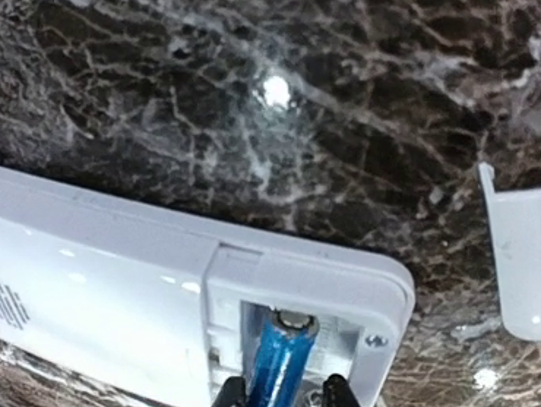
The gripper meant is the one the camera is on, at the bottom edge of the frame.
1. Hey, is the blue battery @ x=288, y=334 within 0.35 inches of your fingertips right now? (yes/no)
No.
